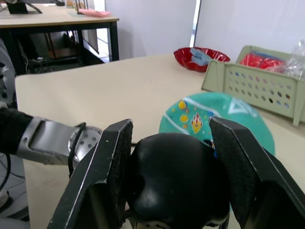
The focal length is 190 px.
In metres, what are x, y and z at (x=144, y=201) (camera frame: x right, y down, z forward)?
(-0.003, 0.032, 0.068)

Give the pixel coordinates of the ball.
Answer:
(237, 119)

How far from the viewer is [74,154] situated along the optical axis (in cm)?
25.6

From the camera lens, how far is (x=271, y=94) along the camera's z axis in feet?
1.552

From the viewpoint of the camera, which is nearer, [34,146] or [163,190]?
[163,190]

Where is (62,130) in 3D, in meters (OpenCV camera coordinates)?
(-0.133, 0.027, 0.273)

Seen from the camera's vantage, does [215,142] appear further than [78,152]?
No

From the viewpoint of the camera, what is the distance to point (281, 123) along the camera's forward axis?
470 millimetres

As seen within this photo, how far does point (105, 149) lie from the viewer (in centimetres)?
6.7

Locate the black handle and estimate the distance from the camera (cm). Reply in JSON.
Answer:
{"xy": [173, 183], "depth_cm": 6.9}

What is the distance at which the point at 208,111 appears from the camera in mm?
277

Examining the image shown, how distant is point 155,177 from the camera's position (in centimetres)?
7.1

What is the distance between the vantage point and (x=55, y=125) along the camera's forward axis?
0.898ft

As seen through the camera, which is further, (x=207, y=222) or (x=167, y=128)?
(x=167, y=128)

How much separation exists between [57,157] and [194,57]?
27.84 inches

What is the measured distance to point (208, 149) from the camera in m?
0.086

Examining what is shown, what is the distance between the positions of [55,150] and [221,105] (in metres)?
0.241

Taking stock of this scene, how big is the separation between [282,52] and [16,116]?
755 mm

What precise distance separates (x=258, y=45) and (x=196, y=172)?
834 mm
